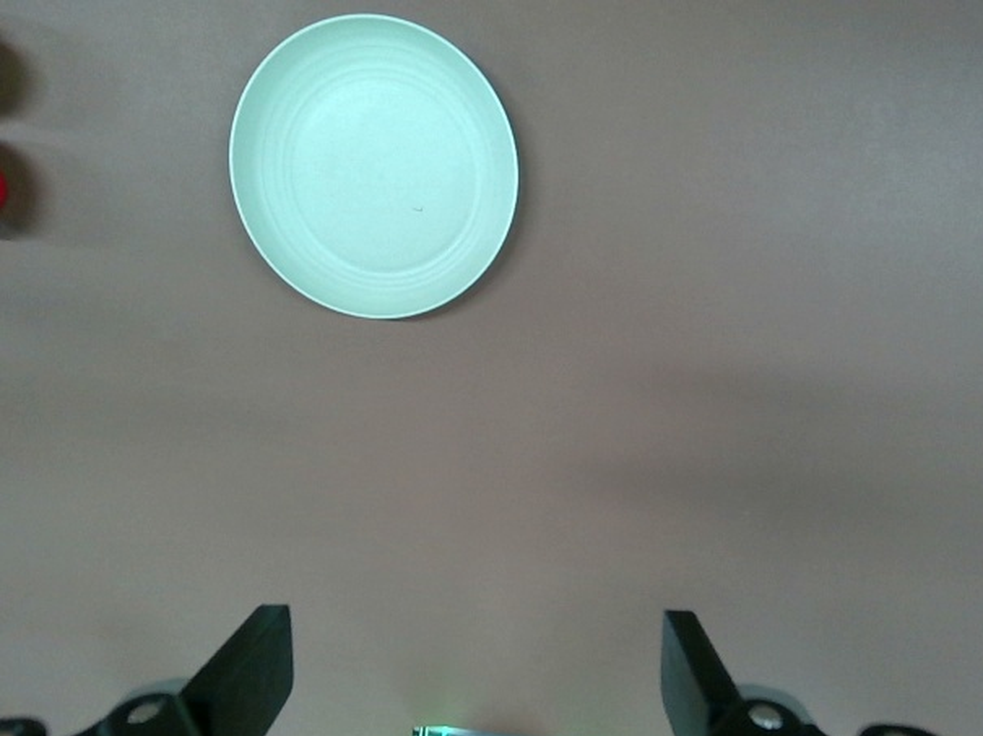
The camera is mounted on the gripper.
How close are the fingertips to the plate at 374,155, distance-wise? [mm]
433 millimetres
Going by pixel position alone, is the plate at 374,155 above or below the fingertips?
above
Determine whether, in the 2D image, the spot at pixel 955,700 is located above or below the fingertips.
below
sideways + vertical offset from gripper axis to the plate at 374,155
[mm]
left 105 millimetres, then up 209 millimetres
